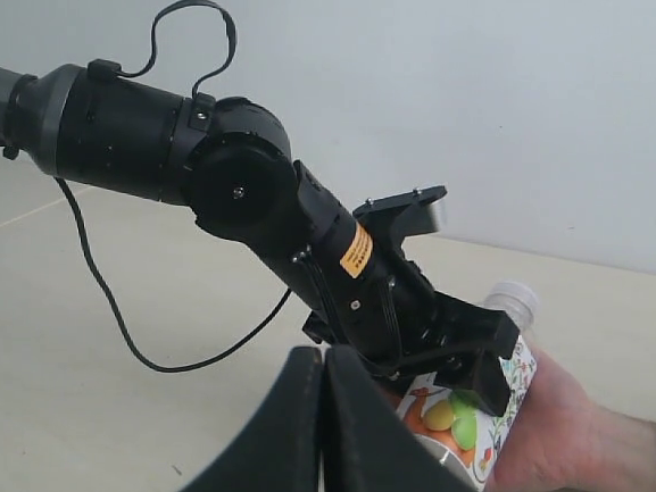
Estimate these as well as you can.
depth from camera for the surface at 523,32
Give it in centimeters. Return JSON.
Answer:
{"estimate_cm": 63.3}
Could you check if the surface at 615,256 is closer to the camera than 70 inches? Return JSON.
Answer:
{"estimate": true}
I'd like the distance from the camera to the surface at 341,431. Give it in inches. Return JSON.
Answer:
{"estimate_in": 3.4}
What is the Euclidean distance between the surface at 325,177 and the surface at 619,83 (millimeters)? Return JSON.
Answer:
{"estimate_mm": 410}
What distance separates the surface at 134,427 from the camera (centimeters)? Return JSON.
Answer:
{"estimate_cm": 50.9}
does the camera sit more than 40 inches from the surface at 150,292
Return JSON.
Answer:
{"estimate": false}
